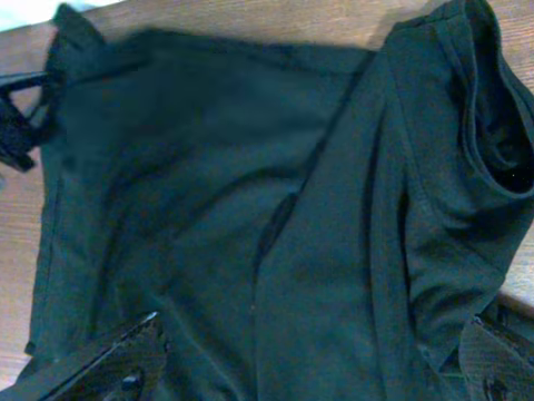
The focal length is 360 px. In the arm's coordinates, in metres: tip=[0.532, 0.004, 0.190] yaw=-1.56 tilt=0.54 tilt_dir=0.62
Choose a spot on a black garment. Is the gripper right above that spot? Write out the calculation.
Black garment: pixel (295, 185)
Spot straight below the gripper: (395, 248)
Gap right in the picture ~ -0.084 m
Gap up in the picture ~ 0.049 m
Picture right, in the arm's axes = (cos(yaw), sin(yaw)) = (cos(-1.56), sin(-1.56)) = (0.011, -1.000)
Picture up, in the arm's axes = (-sin(yaw), cos(yaw)) = (1.000, 0.011)
Move = gap right * picture right + gap up * picture up = -0.084 * (0.011, -1.000) + 0.049 * (1.000, 0.011) = (0.048, 0.085) m
Goal = tip + move = (0.532, 0.004) + (0.048, 0.085) = (0.580, 0.089) m
Distance to move = sqrt(0.048**2 + 0.085**2) = 0.098 m
Lined up (within 0.02 m)? 0.098 >= 0.02, so no
